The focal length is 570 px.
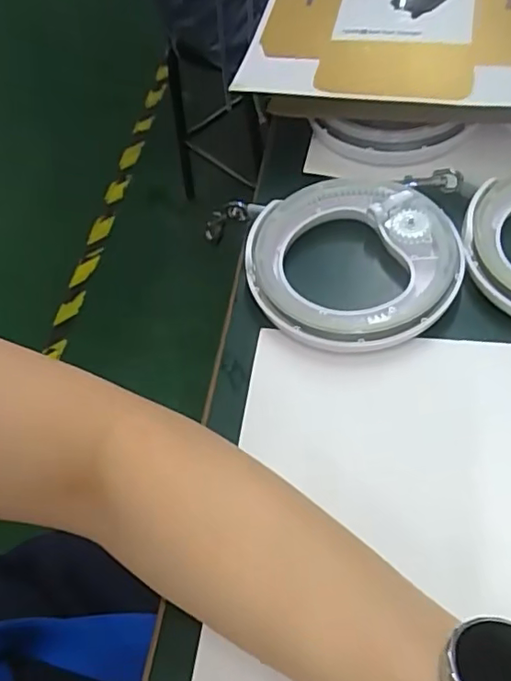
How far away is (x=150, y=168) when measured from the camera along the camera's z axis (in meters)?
1.75

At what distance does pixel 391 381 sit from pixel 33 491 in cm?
19.8

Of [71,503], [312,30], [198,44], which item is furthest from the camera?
[198,44]

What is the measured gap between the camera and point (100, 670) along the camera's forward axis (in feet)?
1.21

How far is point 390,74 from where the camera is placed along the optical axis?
0.43 metres

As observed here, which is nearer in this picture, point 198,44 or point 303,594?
point 303,594

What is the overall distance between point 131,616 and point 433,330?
0.956 ft

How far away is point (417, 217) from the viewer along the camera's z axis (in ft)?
1.18

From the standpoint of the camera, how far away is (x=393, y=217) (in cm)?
36.7

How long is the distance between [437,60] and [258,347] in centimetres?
25.3

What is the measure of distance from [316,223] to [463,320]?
0.12 metres

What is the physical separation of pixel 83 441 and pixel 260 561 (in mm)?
79

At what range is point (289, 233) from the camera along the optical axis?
37.7 centimetres

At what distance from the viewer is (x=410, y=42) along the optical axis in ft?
1.36

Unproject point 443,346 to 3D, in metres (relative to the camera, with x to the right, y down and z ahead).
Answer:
(0.112, 0.004, 0.331)

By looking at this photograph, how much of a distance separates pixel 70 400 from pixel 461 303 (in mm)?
233

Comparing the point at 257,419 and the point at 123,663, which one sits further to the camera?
the point at 123,663

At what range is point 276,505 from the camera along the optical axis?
0.21 metres

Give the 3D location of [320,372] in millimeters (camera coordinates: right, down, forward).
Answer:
(39, 20, 334)

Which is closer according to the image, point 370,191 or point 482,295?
point 482,295

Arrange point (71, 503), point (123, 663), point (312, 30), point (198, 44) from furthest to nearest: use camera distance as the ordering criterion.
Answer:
point (198, 44) > point (312, 30) > point (123, 663) > point (71, 503)

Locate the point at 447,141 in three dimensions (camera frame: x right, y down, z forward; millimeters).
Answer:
(137, -140, 406)

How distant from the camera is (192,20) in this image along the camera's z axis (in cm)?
102.4
